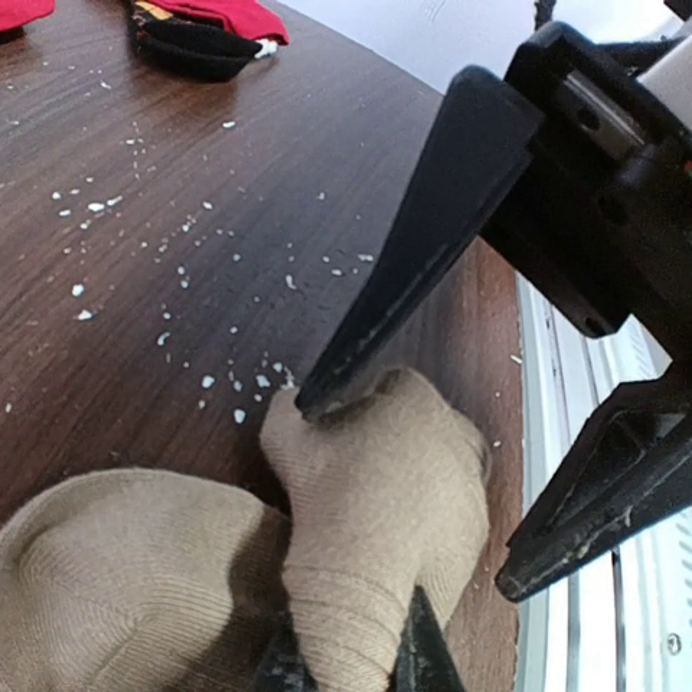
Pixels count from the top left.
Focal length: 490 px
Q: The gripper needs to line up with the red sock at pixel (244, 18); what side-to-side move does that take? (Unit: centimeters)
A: My estimate is 8.2 cm to the left.
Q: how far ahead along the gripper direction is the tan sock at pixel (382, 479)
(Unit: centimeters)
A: That'd be 1.1 cm.
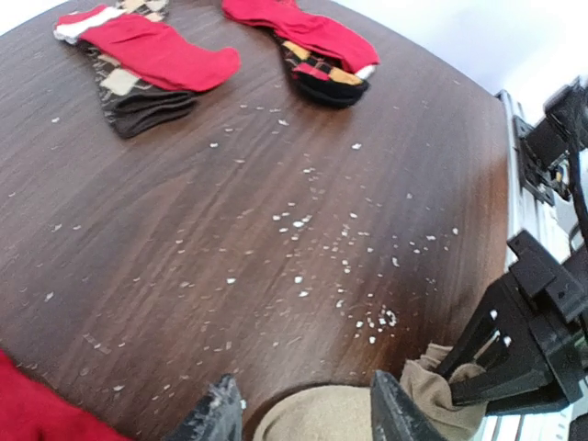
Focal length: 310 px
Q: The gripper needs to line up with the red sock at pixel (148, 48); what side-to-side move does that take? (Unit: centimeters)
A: My estimate is 15.8 cm to the left.
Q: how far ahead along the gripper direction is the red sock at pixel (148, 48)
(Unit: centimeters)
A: That'd be 23.3 cm.
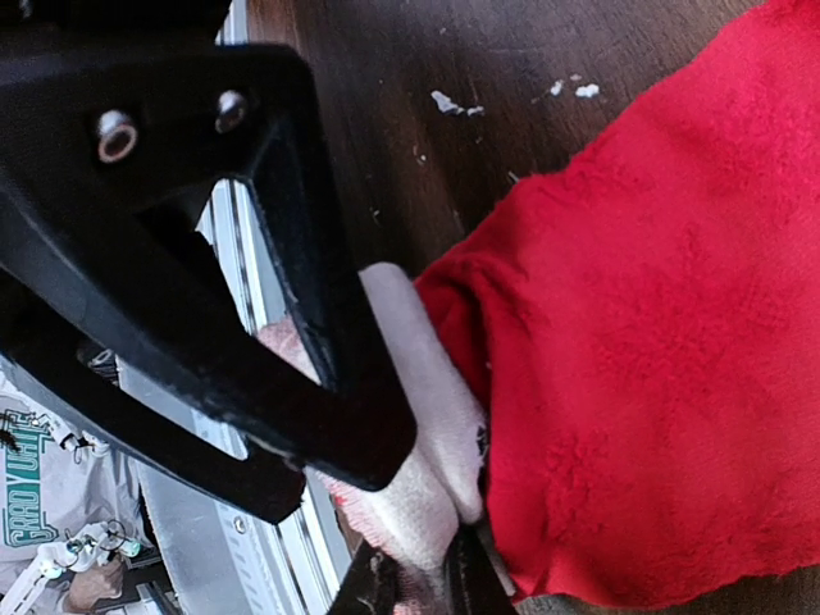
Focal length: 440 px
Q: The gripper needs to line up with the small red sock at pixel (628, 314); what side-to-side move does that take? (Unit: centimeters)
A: My estimate is 3.3 cm to the right.
